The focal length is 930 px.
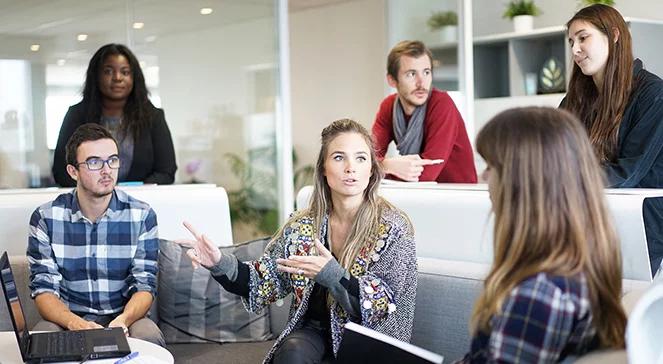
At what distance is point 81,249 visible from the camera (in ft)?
10.5

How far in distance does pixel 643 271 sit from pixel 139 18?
3.53 metres

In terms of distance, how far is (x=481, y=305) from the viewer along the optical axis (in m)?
1.59

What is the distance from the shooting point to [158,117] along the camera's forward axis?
4484 mm

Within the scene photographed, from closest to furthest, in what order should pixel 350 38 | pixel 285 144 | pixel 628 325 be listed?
1. pixel 628 325
2. pixel 285 144
3. pixel 350 38

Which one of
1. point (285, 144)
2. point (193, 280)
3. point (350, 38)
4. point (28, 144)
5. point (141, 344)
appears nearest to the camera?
point (141, 344)

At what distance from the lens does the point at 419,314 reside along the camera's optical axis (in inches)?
110

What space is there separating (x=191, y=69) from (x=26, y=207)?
2.10 meters

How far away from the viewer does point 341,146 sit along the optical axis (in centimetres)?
284

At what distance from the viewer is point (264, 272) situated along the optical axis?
2.84 metres

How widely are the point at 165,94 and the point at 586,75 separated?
2953 millimetres

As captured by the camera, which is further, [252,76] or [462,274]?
[252,76]

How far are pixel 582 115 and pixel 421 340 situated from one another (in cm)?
87

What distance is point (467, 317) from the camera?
8.77 feet

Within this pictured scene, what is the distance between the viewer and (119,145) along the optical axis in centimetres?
431

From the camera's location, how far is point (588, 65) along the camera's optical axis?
286 cm

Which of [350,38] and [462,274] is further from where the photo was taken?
[350,38]

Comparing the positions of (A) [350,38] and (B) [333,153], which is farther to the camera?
(A) [350,38]

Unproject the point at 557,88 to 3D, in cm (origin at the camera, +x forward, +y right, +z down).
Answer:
(607, 148, -61)

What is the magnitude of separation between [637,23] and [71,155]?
3631 mm

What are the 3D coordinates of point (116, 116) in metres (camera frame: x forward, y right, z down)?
(4.36, -1.01, -0.31)

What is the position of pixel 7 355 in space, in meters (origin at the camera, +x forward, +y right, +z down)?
(2.55, -0.89, 0.48)

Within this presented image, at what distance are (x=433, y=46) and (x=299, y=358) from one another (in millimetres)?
4426
